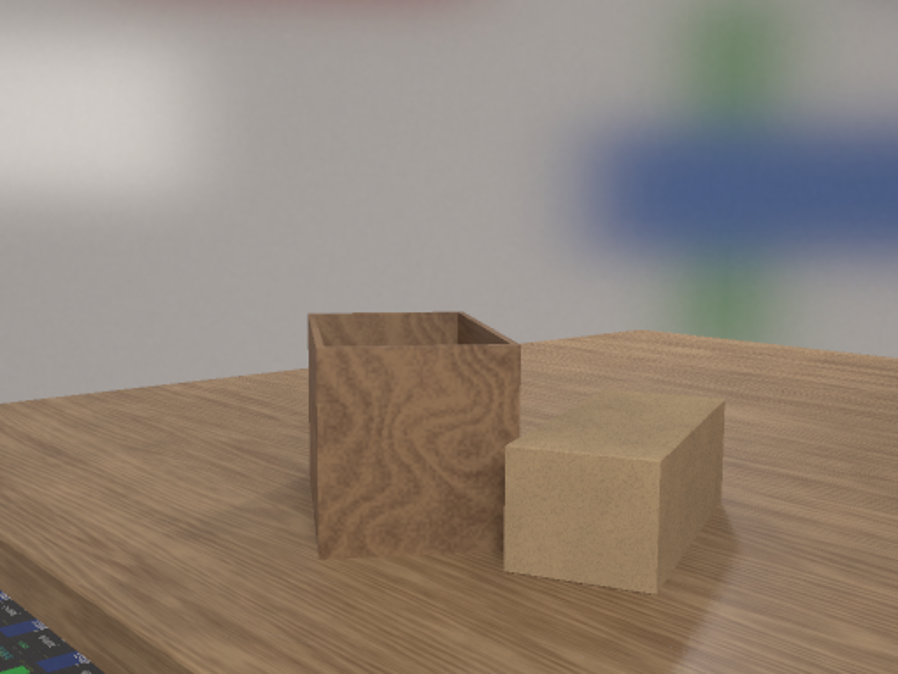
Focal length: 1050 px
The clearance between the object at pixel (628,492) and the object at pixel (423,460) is 5 mm.
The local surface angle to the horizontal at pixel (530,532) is 90°.
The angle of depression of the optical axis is 7°.
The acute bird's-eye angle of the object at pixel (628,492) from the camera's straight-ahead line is 24°.
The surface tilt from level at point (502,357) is 90°.
